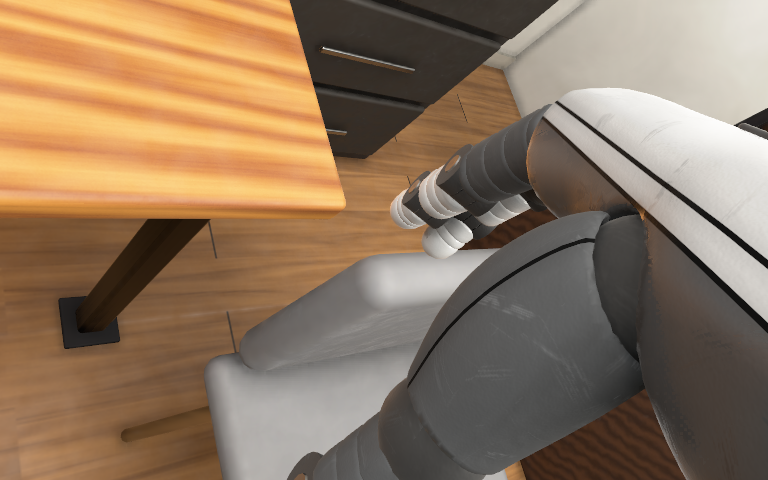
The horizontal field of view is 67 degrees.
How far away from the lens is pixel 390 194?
6.024 ft

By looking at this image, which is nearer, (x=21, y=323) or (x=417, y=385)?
(x=417, y=385)

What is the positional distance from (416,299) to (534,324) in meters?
0.52

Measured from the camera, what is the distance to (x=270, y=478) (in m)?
0.75

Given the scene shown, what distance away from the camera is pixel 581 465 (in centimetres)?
156.6

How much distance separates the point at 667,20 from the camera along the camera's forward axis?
2091mm

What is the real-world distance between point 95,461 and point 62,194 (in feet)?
2.56

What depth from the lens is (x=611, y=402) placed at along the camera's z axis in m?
0.09

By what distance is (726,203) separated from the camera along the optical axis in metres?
0.07

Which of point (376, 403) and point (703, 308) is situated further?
point (376, 403)

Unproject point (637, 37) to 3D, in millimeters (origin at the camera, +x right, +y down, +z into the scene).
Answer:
(944, -754, 2173)

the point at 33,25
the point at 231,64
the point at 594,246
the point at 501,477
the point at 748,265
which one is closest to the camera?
the point at 748,265

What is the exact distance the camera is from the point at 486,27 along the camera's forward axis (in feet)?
4.19

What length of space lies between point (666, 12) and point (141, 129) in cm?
211.2

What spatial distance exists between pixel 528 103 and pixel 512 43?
26.1cm

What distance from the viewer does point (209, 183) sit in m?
0.56

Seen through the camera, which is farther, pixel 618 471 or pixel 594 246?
pixel 618 471

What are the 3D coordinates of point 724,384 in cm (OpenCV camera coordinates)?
(3.5, 1.5, 6.0)

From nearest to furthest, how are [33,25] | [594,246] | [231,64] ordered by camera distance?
[594,246], [33,25], [231,64]

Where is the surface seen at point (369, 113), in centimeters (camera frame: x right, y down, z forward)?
(-3.7, -32.3, 149.2)

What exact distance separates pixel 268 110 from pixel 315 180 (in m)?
0.09

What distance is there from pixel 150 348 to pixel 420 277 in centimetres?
81.0

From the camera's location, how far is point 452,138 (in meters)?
2.17
